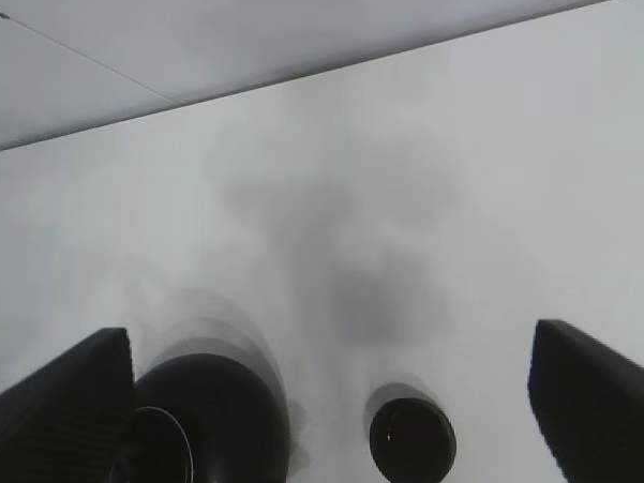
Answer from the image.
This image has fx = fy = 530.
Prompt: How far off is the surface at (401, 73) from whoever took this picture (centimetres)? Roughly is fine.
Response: roughly 40 centimetres

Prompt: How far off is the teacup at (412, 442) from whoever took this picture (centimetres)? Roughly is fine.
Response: roughly 34 centimetres

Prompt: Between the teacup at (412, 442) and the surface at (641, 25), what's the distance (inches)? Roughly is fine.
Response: roughly 12 inches

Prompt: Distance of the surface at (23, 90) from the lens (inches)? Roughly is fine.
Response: roughly 18 inches

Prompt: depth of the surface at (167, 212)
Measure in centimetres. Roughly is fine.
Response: roughly 47 centimetres

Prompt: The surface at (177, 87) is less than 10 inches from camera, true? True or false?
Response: false

